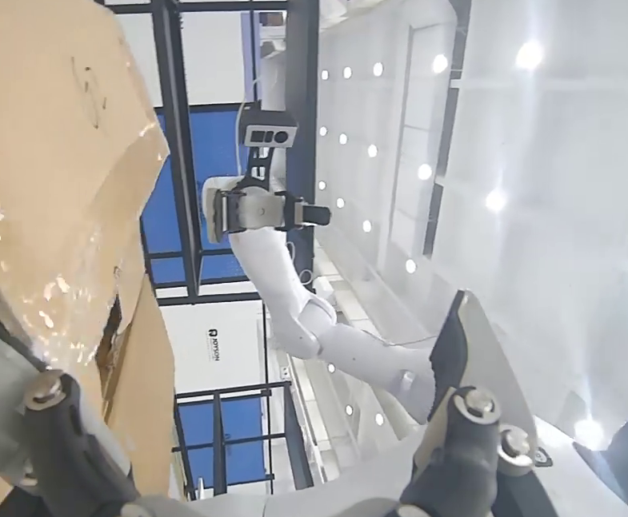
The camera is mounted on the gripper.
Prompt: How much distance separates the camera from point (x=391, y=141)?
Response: 591.2 centimetres

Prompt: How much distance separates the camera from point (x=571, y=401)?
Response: 459.2 centimetres

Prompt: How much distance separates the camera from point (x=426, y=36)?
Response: 525.2 centimetres

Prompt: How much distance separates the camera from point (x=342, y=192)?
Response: 676.0 centimetres

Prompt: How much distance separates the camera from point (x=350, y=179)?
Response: 663.1 centimetres

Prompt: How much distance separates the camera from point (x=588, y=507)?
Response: 39.7 centimetres

